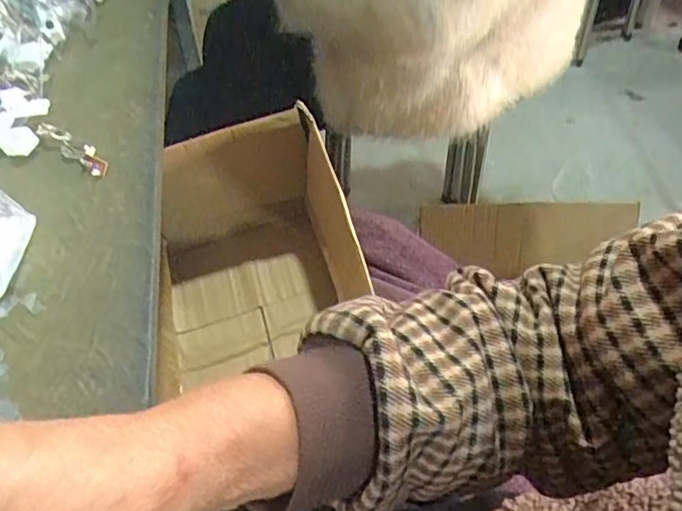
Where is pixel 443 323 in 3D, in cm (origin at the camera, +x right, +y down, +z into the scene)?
(4.8, 3.2, 27.9)

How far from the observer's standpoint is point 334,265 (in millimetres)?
516

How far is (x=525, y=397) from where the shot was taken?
10.73 inches

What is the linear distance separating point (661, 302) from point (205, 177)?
1.390 ft

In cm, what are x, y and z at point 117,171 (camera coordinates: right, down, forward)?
(-16.1, -6.0, 42.5)

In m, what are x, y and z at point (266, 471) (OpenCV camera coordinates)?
(-0.027, 0.079, 0.216)

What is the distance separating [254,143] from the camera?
538 mm

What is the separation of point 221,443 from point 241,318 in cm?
39.2

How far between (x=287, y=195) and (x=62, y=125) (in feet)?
0.697

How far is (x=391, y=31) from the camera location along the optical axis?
2.272 ft

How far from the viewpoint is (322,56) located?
31.24 inches

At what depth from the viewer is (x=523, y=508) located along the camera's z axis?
0.411 metres

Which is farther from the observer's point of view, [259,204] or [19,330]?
[259,204]

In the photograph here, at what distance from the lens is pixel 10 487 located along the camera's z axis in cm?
15.4

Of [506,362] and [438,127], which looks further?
[438,127]

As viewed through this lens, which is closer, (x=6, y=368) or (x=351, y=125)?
(x=6, y=368)

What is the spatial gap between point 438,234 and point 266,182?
544mm

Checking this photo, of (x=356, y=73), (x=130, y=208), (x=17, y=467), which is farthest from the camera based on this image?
(x=356, y=73)

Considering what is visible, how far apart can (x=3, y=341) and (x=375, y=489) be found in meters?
0.225

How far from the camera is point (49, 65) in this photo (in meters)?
0.520

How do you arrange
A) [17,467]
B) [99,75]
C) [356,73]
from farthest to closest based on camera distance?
[356,73] → [99,75] → [17,467]

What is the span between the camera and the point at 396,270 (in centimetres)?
62.4

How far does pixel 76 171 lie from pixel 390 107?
0.523 m
